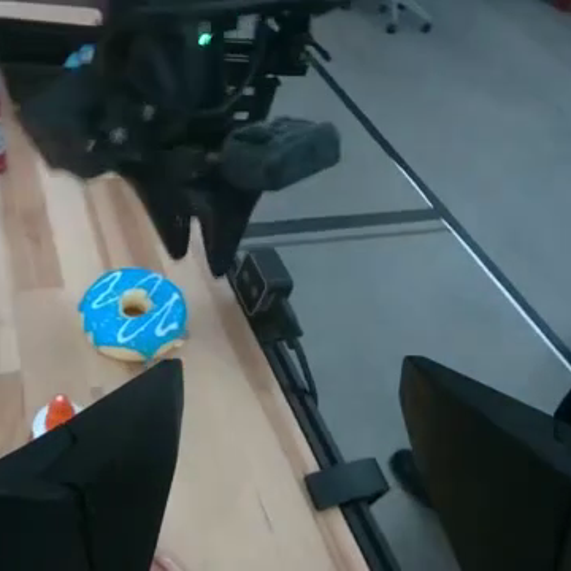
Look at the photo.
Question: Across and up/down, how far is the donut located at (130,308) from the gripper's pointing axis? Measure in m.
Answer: It's 0.108 m to the left and 0.098 m down.

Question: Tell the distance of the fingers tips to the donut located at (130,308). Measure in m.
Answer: 0.320 m from the fingertips.

